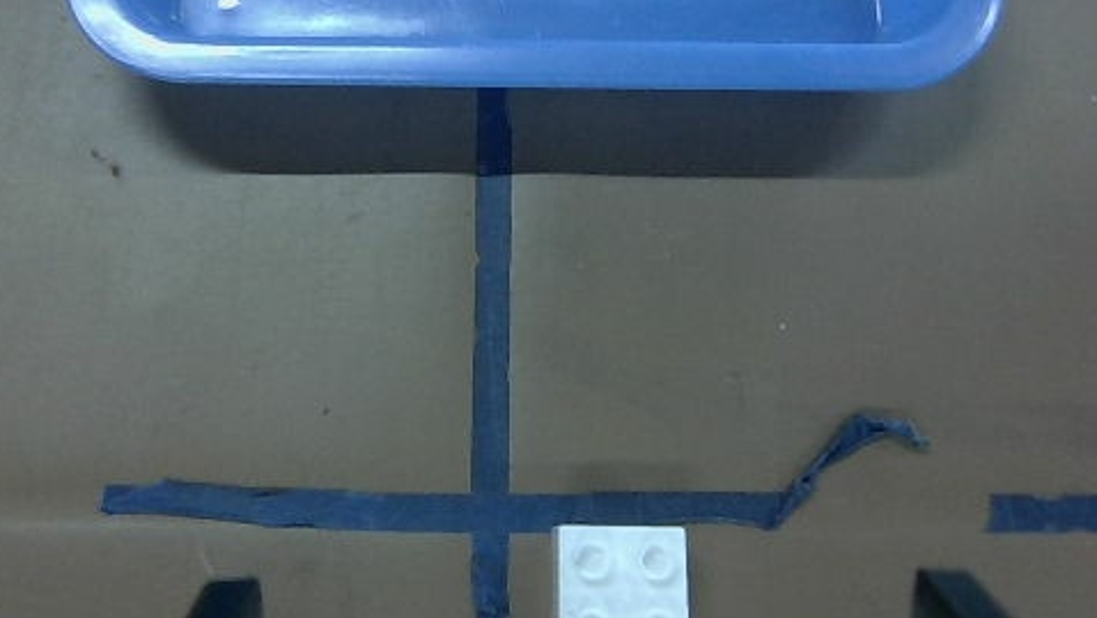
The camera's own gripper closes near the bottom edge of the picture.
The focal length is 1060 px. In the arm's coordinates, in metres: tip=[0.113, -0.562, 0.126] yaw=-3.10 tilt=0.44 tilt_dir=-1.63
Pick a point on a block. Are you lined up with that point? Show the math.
Block: pixel (618, 573)
Where the gripper would land: (532, 603)
Error right in the picture ~ 0.020 m
Error up in the picture ~ 0.007 m
Picture right, in the arm's axes = (cos(yaw), sin(yaw)) = (cos(-3.10), sin(-3.10)) = (-0.999, -0.042)
Picture up, in the arm's axes = (-sin(yaw), cos(yaw)) = (0.042, -0.999)
Move = error right * picture right + error up * picture up = 0.020 * (-0.999, -0.042) + 0.007 * (0.042, -0.999) = (-0.020, -0.008) m
Target = tip + move = (0.113, -0.562) + (-0.020, -0.008) = (0.093, -0.570) m
Length of the move = sqrt((-0.020)**2 + (-0.008)**2) = 0.022 m
Lined up (within 0.02 m)? 0.022 >= 0.02, so no
